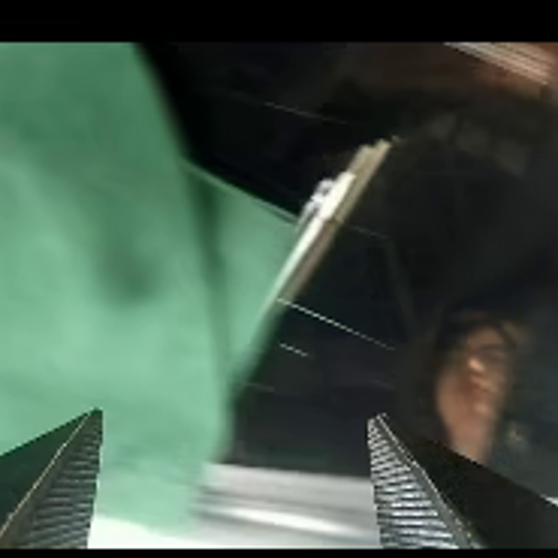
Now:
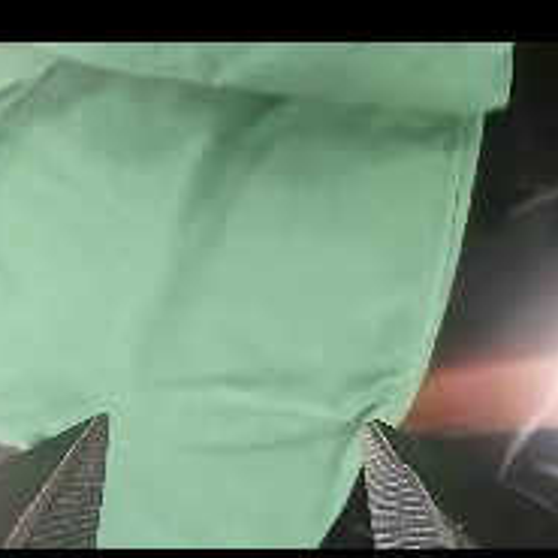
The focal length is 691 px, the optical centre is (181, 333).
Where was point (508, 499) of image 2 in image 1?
on the gripper
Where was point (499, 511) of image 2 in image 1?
on the gripper
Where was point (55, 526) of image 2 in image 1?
on the gripper
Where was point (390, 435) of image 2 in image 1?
on the gripper
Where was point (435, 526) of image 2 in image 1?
on the gripper
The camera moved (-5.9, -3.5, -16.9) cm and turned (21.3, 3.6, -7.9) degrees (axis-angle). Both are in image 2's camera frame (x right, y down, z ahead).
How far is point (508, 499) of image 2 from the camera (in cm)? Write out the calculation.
In image 1: it moves with the camera, so can't triangulate
Depth by eye ~ 11.6 cm
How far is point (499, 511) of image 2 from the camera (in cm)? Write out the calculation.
In image 1: it moves with the camera, so can't triangulate
Depth by eye ~ 11.1 cm
